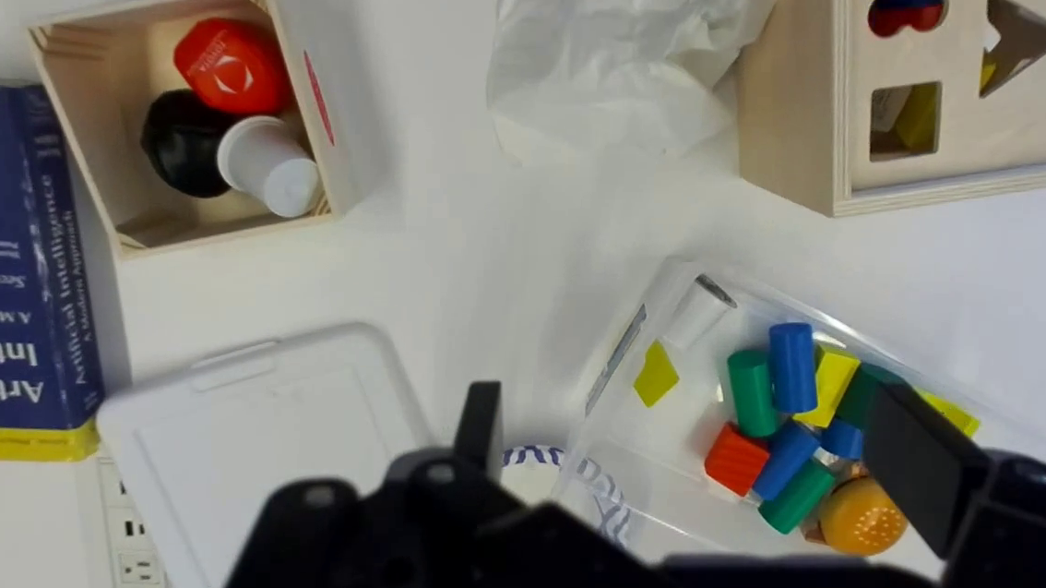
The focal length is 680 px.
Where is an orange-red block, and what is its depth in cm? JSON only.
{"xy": [736, 459], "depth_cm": 51.2}
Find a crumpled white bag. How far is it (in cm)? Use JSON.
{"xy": [625, 78], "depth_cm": 38.8}
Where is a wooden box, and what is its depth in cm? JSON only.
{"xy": [94, 129], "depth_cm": 38.8}
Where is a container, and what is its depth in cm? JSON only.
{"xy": [648, 473], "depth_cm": 54.1}
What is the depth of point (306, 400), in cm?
48.8
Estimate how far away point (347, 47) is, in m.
0.424
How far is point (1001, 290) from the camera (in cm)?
50.6
